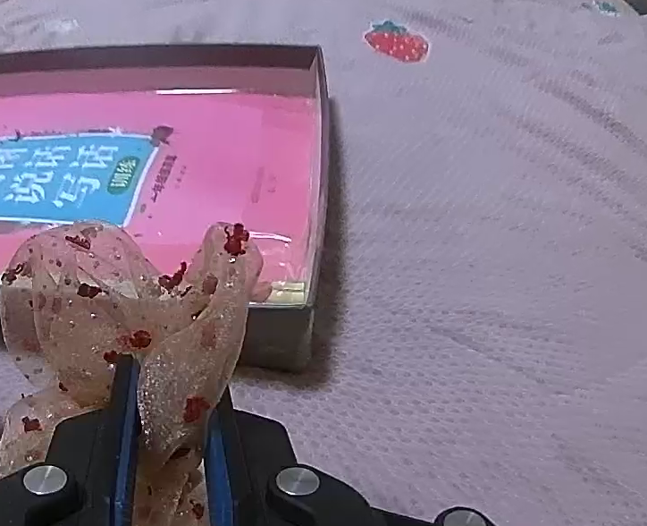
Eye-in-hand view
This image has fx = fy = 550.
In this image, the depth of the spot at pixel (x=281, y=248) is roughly 26.6 centimeters.
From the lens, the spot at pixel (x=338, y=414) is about 21.0 centimeters away.
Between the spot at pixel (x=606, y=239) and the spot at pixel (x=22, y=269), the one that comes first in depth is the spot at pixel (x=22, y=269).
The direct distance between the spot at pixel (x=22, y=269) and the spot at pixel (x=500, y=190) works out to 26.2 centimeters.
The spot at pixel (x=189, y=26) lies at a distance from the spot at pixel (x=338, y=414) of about 37.9 centimeters.
